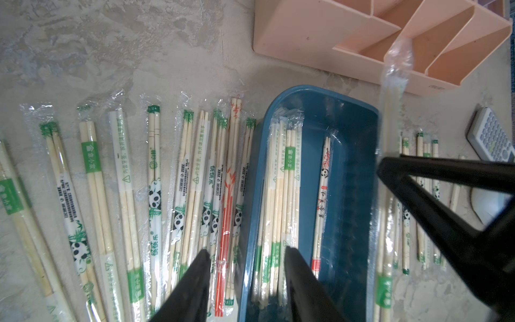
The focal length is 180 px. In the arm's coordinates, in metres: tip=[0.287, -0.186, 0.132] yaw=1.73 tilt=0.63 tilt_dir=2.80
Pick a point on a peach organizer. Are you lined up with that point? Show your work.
Peach organizer: at (337, 36)
Going straight down, the gripper lands at: (218, 213)
Offset right in the image ≈ 0.107 m
Offset up in the image ≈ 0.169 m
Image right, in the arm's axes = (cos(yaw), sin(yaw)) = (cos(1.73), sin(1.73)) = (-0.159, 0.987)
Image up, in the arm's axes = (-sin(yaw), cos(yaw)) = (-0.987, -0.159)
Move = offset right × image right + offset up × image up = 0.107 × (-0.159, 0.987) + 0.169 × (-0.987, -0.159) = (-0.184, 0.079) m
New position = tip + move = (0.287, -0.186) + (-0.184, 0.079) = (0.103, -0.107) m
Distance to move = √((-0.184)² + 0.079²) = 0.200 m
Lined up (within 0.02 m)? 0.200 ≥ 0.02, so no
